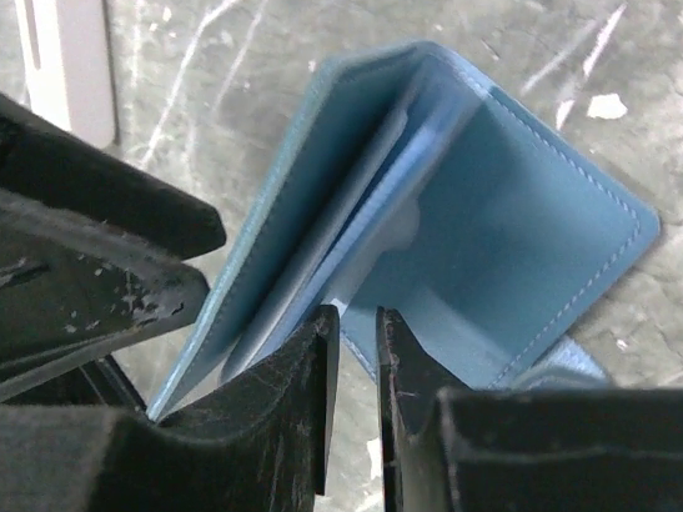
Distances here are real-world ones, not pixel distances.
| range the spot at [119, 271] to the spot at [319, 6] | 120 mm |
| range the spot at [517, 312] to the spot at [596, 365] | 27 mm |
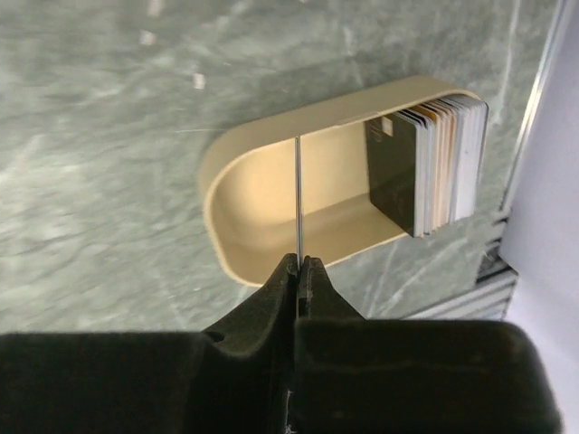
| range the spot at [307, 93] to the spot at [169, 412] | 230 mm |
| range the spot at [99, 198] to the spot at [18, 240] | 49 mm |
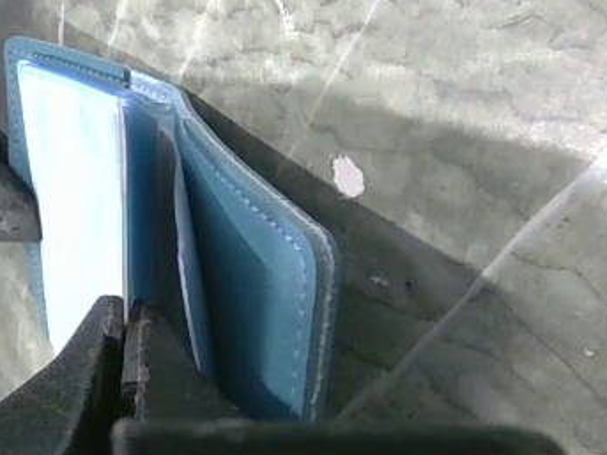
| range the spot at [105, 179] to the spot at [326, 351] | 73 mm |
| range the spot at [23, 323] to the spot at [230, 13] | 194 mm |
